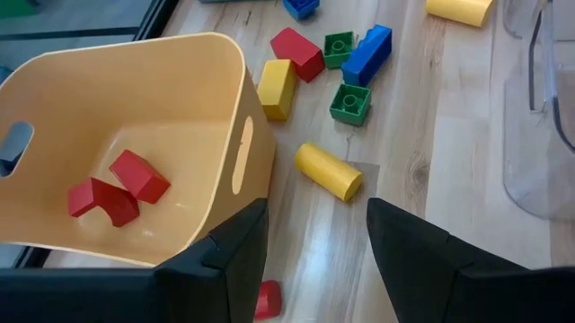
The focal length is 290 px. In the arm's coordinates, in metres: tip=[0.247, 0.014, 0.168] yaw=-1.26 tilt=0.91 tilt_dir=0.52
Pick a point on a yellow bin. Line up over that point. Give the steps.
Yellow bin: pixel (180, 107)
Going straight down, the gripper lands at: (353, 281)
Gap right in the image ≈ -0.171 m
Gap up in the image ≈ 0.184 m
Image right, in the arm's axes = (cos(yaw), sin(yaw)) = (cos(-1.26), sin(-1.26)) = (0.306, -0.952)
Image up, in the arm's axes = (-sin(yaw), cos(yaw)) = (0.952, 0.306)
Move = gap right × image right + gap up × image up = -0.171 × (0.306, -0.952) + 0.184 × (0.952, 0.306) = (0.123, 0.219) m
New position = tip + move = (0.247, 0.014) + (0.123, 0.219) = (0.370, 0.233) m
Length of the move = √(0.123² + 0.219²) = 0.251 m
Lined up before the move (within 0.02 m)? 0.251 ≥ 0.02, so no
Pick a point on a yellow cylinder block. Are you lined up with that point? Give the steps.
Yellow cylinder block: pixel (328, 172)
Going straight down, the gripper lands at: (353, 281)
Gap right in the image ≈ -0.011 m
Gap up in the image ≈ 0.087 m
Image right, in the arm's axes = (cos(yaw), sin(yaw)) = (cos(-1.26), sin(-1.26)) = (0.306, -0.952)
Image up, in the arm's axes = (-sin(yaw), cos(yaw)) = (0.952, 0.306)
Move = gap right × image right + gap up × image up = -0.011 × (0.306, -0.952) + 0.087 × (0.952, 0.306) = (0.079, 0.037) m
New position = tip + move = (0.247, 0.014) + (0.079, 0.037) = (0.326, 0.051) m
Length of the move = √(0.079² + 0.037²) = 0.087 m
Lined up (within 0.02 m)? 0.087 ≥ 0.02, so no
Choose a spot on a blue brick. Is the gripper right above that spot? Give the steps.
Blue brick: pixel (367, 54)
Going straight down, the gripper lands at: (353, 281)
Gap right in the image ≈ 0.041 m
Gap up in the image ≈ 0.206 m
Image right, in the arm's axes = (cos(yaw), sin(yaw)) = (cos(-1.26), sin(-1.26)) = (0.306, -0.952)
Image up, in the arm's axes = (-sin(yaw), cos(yaw)) = (0.952, 0.306)
Move = gap right × image right + gap up × image up = 0.041 × (0.306, -0.952) + 0.206 × (0.952, 0.306) = (0.209, 0.024) m
New position = tip + move = (0.247, 0.014) + (0.209, 0.024) = (0.456, 0.038) m
Length of the move = √(0.209² + 0.024²) = 0.210 m
Lined up (within 0.02 m)? 0.210 ≥ 0.02, so no
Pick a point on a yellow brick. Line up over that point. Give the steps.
Yellow brick: pixel (276, 88)
Going straight down, the gripper lands at: (353, 281)
Gap right in the image ≈ -0.057 m
Gap up in the image ≈ 0.191 m
Image right, in the arm's axes = (cos(yaw), sin(yaw)) = (cos(-1.26), sin(-1.26)) = (0.306, -0.952)
Image up, in the arm's axes = (-sin(yaw), cos(yaw)) = (0.952, 0.306)
Move = gap right × image right + gap up × image up = -0.057 × (0.306, -0.952) + 0.191 × (0.952, 0.306) = (0.164, 0.113) m
New position = tip + move = (0.247, 0.014) + (0.164, 0.113) = (0.411, 0.127) m
Length of the move = √(0.164² + 0.113²) = 0.199 m
Lined up before the move (within 0.02 m)? 0.199 ≥ 0.02, so no
